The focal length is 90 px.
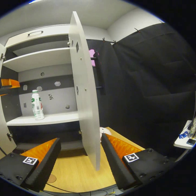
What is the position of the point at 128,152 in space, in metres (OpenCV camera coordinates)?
(0.042, 0.074, 0.083)

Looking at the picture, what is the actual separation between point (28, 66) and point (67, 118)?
545mm

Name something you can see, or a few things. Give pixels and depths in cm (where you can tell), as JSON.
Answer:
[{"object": "bottle", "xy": [37, 105], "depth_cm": 43.0}, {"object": "wooden floor", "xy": [77, 171]}, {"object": "small white table", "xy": [184, 140]}]

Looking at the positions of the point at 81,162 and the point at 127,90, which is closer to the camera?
the point at 81,162

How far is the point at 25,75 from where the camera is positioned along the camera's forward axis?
54.1cm

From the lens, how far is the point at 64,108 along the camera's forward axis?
0.71m

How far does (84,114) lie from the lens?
0.958ft

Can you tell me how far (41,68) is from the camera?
1.975 feet

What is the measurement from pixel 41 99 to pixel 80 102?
0.50 meters

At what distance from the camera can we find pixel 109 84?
104.1 cm

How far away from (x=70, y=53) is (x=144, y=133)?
3.805 ft

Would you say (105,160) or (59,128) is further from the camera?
(59,128)

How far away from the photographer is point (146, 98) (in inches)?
34.06

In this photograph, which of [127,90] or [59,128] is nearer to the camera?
[59,128]

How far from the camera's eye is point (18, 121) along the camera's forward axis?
362 mm

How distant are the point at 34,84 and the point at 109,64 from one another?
2.946 ft

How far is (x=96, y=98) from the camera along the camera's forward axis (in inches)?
7.71

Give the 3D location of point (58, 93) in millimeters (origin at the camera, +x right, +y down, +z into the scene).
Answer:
(-336, -48, 683)
